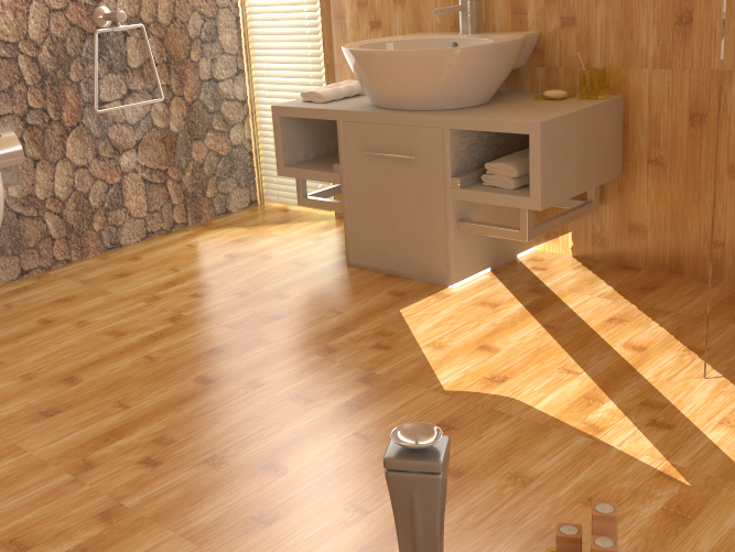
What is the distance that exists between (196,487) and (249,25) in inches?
105

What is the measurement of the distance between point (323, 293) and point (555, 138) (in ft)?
2.99

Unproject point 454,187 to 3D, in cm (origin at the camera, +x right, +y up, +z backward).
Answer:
(28, 28, -315)

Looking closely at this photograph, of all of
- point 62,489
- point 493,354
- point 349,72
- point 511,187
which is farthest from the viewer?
point 349,72

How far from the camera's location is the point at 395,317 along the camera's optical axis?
3.04 metres

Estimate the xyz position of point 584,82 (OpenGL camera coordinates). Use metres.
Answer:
(0.69, 0.62, -3.20)

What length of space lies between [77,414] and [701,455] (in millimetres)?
1509

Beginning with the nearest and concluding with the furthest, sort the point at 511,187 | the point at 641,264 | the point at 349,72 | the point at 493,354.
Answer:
1. the point at 493,354
2. the point at 511,187
3. the point at 641,264
4. the point at 349,72

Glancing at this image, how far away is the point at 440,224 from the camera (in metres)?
3.23

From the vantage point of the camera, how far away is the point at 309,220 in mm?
4213

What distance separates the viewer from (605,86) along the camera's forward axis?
327 cm

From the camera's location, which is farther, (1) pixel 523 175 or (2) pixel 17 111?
(2) pixel 17 111

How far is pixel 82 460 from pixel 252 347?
73 centimetres

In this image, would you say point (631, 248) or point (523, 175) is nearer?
point (523, 175)

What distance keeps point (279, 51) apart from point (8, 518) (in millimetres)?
2680

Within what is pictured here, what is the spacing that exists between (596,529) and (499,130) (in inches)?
59.8

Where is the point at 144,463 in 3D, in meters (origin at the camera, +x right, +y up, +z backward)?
(-0.52, -0.44, -2.23)

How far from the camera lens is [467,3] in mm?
3434

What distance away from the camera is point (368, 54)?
319 centimetres

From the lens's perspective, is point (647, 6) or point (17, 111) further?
point (17, 111)

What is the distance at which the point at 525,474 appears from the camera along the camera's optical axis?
6.93 feet

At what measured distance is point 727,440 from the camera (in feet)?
7.26

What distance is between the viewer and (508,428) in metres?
2.31
